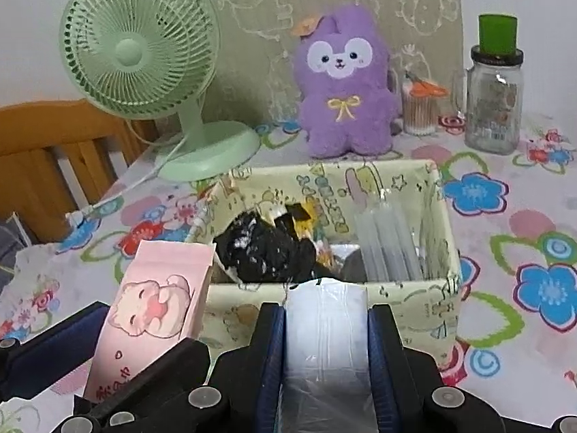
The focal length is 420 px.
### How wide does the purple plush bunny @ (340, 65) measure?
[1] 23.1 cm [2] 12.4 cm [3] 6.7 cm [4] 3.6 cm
2

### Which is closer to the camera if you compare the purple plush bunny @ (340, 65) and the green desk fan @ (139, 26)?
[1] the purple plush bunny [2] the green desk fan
2

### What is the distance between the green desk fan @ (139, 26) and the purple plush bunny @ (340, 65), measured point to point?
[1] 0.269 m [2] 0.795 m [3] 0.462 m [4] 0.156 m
1

